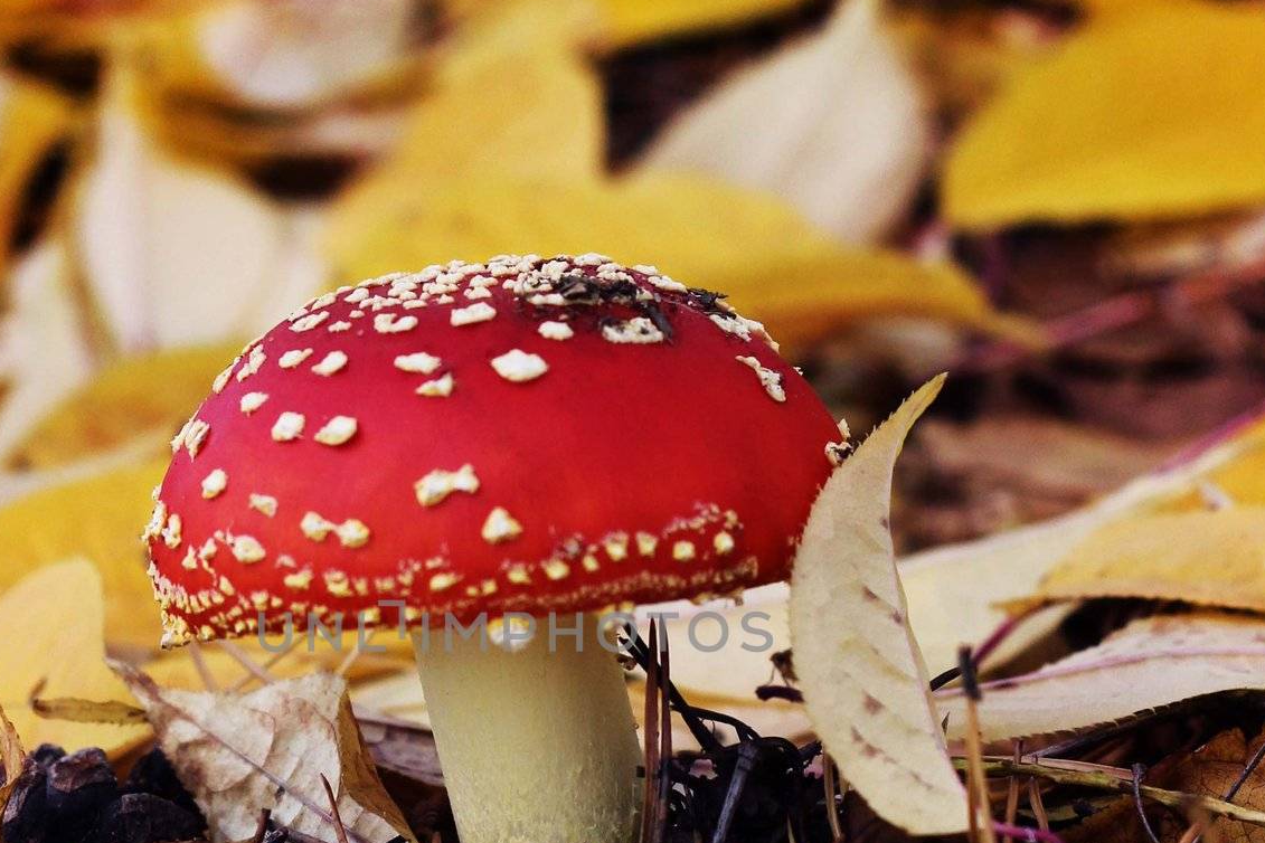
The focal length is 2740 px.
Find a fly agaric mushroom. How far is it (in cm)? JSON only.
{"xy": [496, 512], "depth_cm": 29.2}
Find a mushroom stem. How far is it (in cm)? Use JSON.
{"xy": [534, 756], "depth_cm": 33.6}
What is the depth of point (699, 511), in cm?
29.5
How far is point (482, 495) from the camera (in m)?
0.293
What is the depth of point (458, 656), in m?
0.336
